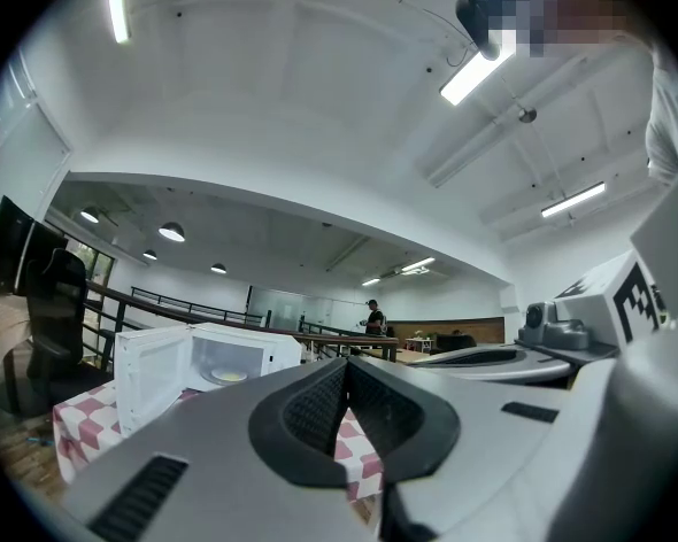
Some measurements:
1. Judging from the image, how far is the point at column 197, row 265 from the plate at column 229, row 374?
Approx. 574 cm
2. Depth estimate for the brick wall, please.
No brick wall visible
